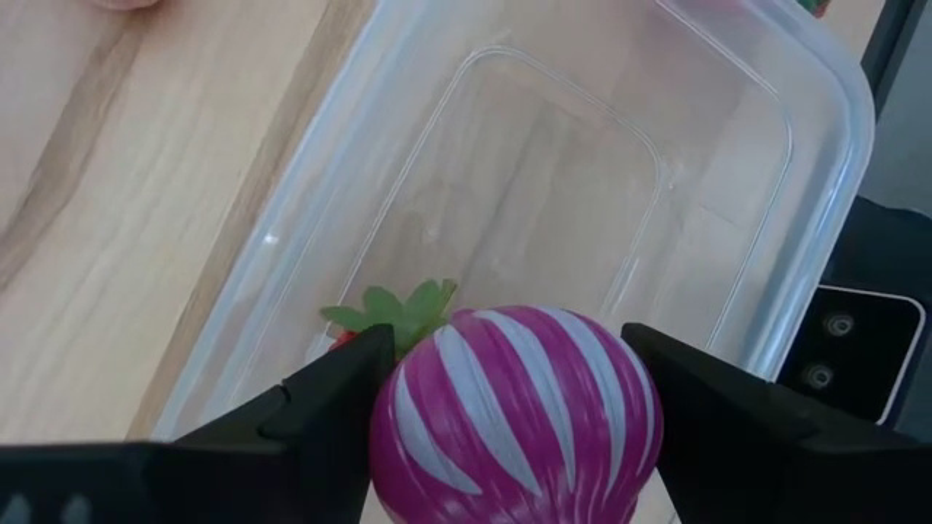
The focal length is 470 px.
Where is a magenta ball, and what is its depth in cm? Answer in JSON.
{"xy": [516, 438], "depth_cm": 6.9}
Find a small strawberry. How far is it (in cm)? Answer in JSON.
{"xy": [415, 318], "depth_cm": 14.5}
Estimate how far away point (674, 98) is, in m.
0.166
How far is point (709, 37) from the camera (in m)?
0.168
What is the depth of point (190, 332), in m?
0.133
